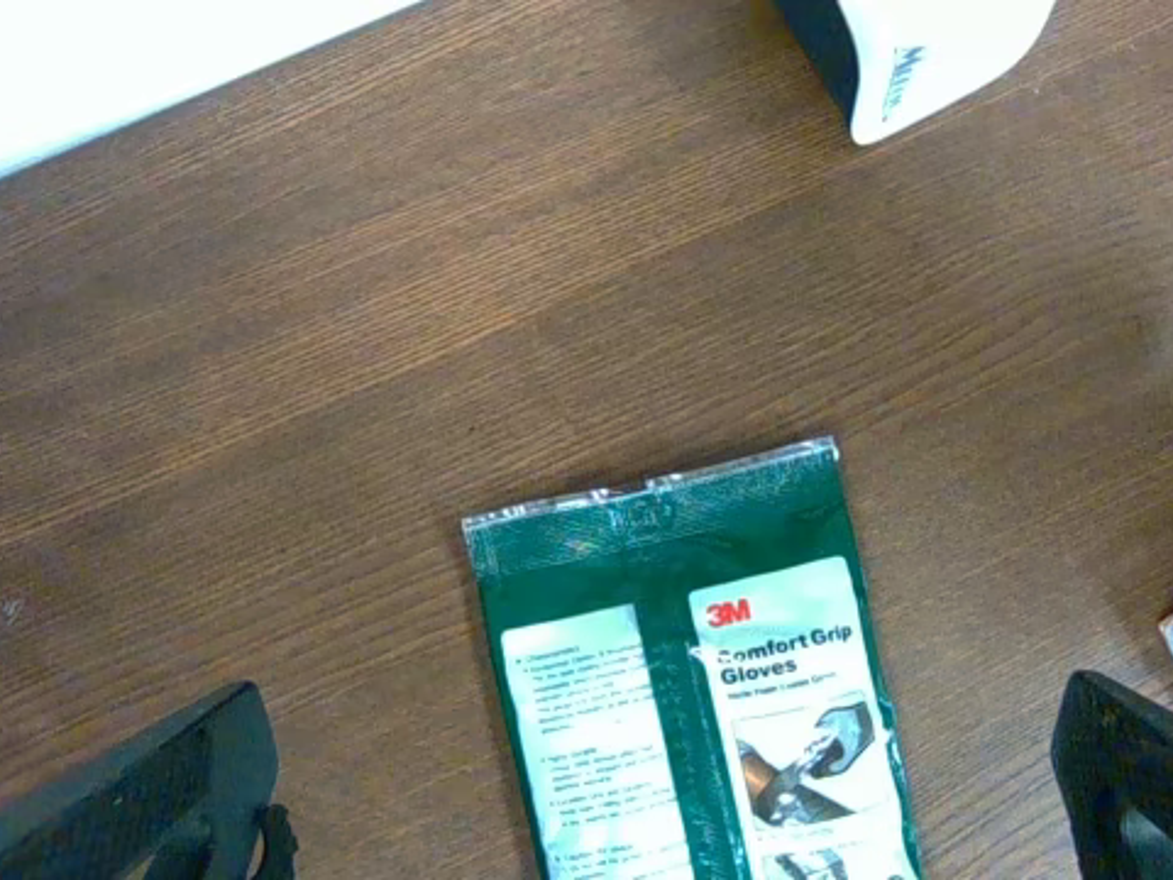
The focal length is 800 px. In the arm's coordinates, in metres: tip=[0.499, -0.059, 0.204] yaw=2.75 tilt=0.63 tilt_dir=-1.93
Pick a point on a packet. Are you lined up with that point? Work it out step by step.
Packet: at (697, 705)
Going straight down, the gripper lands at: (676, 627)
Gap right in the image ≈ 0.008 m
Gap up in the image ≈ -0.027 m
Image right, in the arm's axes = (cos(yaw), sin(yaw)) = (cos(2.75), sin(2.75)) = (-0.924, 0.382)
Image up, in the arm's axes = (-sin(yaw), cos(yaw)) = (-0.382, -0.924)
Move = gap right · image right + gap up · image up = 0.008 · (-0.924, 0.382) + (-0.027) · (-0.382, -0.924) = (0.003, 0.028) m
New position = tip + move = (0.499, -0.059) + (0.003, 0.028) = (0.502, -0.031) m
Distance to move = √(0.003² + 0.028²) = 0.028 m
Lined up (within 0.02 m)? 0.028 ≥ 0.02, so no
